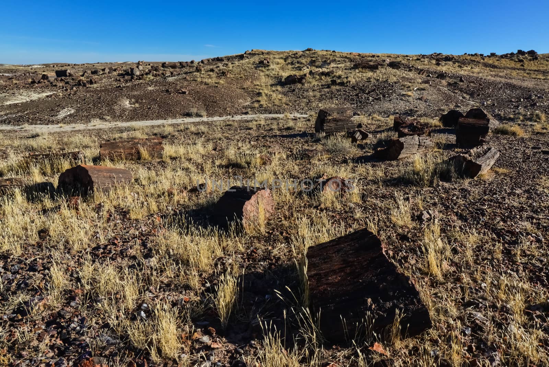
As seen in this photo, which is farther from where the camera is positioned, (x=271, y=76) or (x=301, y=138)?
(x=271, y=76)

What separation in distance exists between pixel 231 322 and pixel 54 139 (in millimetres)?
13485

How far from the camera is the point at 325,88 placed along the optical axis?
24984mm

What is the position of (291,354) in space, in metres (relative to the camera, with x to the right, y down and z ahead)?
(0.14, 1.40, 2.34)

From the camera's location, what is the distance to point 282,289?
127 inches

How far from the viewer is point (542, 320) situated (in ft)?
8.60

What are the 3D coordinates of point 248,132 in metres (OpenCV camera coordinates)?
(-1.23, -2.39, 13.38)

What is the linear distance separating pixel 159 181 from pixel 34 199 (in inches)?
90.7

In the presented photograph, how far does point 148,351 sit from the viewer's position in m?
2.43

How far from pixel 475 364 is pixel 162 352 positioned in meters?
2.52

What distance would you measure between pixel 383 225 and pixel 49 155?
870 centimetres

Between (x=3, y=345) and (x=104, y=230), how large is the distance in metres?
2.17

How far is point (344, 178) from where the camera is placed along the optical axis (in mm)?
6535

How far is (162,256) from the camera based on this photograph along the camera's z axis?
378 cm

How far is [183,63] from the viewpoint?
42750mm

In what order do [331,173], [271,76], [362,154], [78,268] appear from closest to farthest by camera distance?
[78,268]
[331,173]
[362,154]
[271,76]

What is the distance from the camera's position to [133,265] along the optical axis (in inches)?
142

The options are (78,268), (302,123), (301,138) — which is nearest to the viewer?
(78,268)

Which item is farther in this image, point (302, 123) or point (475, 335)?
point (302, 123)

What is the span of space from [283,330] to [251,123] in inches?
546

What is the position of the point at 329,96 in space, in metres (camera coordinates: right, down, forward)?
(4.49, -7.12, 23.28)

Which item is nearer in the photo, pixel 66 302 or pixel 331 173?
pixel 66 302

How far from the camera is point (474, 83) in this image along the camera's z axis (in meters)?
24.0
